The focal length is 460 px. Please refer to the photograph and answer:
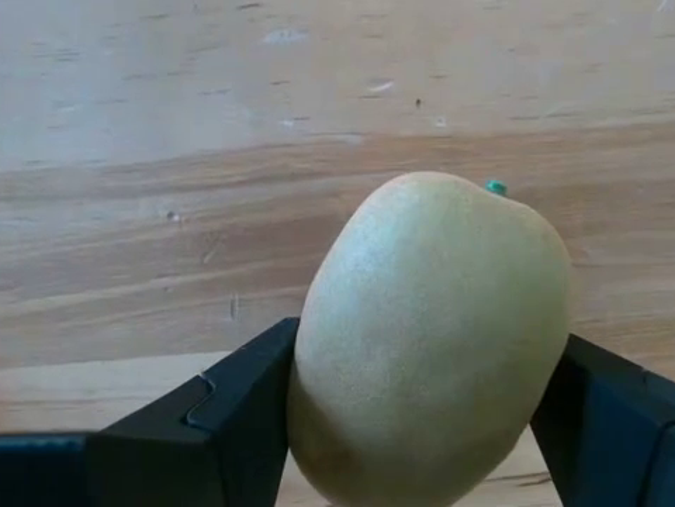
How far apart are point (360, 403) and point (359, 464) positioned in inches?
0.44

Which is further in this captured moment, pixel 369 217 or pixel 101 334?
pixel 101 334

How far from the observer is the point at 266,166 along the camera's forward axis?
11.6cm

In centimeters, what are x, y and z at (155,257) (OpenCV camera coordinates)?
(-4.9, 0.1, 12.6)

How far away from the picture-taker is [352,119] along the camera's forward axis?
11.0 centimetres

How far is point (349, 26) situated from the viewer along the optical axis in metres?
0.104

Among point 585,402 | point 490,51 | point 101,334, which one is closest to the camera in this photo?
point 585,402

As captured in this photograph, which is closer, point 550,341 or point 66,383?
point 550,341

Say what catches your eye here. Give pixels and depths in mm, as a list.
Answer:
- fruit (321, 380): 79 mm

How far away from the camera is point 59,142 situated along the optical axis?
11.9 cm

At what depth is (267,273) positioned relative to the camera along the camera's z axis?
0.410 feet

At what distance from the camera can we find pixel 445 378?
75 millimetres

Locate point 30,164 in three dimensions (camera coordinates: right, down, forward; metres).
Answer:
(-0.078, -0.023, 0.121)

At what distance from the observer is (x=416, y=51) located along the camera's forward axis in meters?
0.104

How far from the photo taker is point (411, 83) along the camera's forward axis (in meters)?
0.106

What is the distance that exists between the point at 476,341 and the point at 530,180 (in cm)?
5.6

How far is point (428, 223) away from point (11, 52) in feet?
0.354
